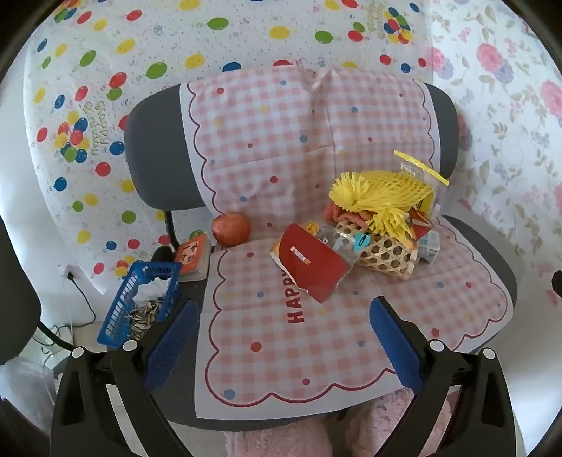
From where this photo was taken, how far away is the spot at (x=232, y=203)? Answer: Around 451 millimetres
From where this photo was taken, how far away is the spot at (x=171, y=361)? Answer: Around 72 millimetres
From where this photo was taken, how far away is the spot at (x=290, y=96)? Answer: Around 339 millimetres
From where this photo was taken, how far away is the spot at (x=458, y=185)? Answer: Around 590 millimetres
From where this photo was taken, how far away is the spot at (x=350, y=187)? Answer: Around 277 millimetres
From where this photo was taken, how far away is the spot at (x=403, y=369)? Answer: Around 61 millimetres
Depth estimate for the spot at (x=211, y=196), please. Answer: Around 431 millimetres
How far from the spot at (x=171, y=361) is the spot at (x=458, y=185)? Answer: Around 906 millimetres
